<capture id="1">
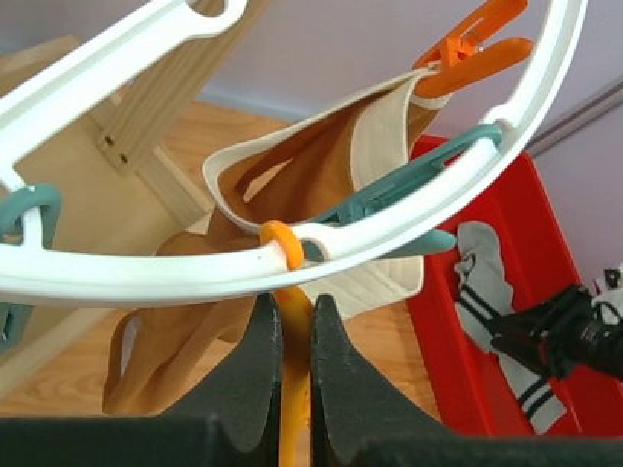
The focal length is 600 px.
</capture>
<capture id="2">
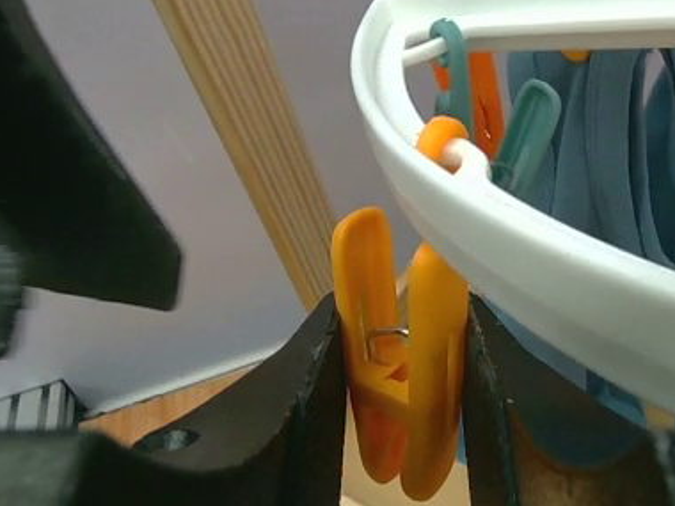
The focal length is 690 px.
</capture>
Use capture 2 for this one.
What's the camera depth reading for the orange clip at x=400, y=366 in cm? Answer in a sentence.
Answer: The depth is 12.8cm.
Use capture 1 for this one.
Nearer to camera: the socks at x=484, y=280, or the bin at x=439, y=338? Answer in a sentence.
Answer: The bin is the nearer one.
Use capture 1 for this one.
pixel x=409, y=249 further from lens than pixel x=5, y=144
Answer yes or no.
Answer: yes
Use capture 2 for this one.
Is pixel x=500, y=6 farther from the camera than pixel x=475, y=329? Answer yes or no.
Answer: yes
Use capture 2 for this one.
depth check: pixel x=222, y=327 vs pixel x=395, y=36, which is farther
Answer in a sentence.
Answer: Pixel x=222, y=327 sits farther back.
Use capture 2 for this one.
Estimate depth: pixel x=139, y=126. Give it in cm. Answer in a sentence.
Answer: The depth is 54.6cm.
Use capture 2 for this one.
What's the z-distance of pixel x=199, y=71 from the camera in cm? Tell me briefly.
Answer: Maybe 34.3cm.
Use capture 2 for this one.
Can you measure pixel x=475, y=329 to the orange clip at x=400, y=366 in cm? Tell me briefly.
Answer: About 1.7cm apart.
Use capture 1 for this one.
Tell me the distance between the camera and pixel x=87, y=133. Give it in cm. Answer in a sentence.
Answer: Pixel x=87, y=133 sits about 60.3cm away.
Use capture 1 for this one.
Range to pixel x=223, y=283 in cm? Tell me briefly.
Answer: About 12.1cm.
